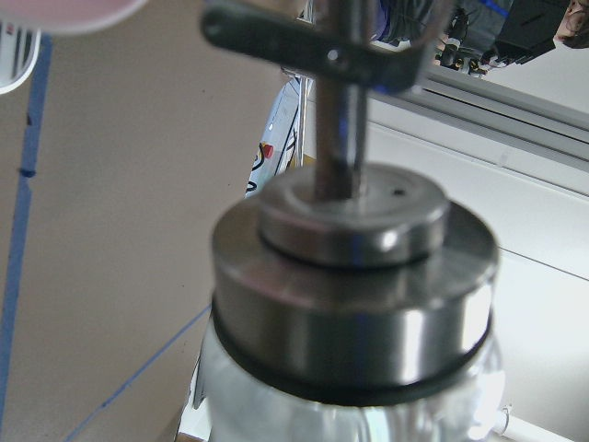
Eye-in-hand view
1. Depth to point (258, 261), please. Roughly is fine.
Roughly 21 centimeters
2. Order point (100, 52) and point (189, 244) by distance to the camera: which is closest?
Point (100, 52)
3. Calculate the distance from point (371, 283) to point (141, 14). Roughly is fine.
Roughly 22 centimeters
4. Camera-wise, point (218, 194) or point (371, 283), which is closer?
Point (371, 283)
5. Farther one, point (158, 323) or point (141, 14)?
Point (158, 323)
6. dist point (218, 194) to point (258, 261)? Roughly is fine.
Roughly 33 centimeters
